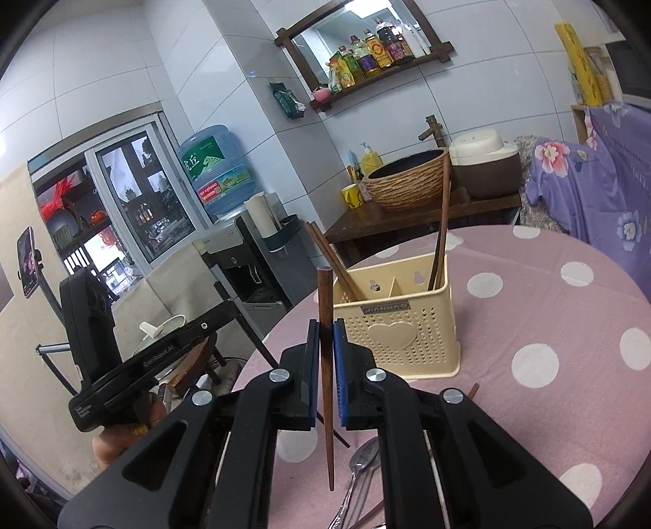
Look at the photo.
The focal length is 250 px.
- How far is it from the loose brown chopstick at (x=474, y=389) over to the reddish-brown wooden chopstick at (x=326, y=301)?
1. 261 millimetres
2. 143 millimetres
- 1
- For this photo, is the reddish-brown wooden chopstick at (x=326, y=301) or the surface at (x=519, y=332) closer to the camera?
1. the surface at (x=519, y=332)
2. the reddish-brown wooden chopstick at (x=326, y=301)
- 2
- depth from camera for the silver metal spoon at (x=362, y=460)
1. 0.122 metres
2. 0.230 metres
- 2
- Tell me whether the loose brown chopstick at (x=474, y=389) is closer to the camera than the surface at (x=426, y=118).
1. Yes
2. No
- 1
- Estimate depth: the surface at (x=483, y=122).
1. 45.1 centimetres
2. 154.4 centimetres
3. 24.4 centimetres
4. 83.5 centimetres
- 4
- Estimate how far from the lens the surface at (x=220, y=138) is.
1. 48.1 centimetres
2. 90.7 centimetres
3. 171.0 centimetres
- 2
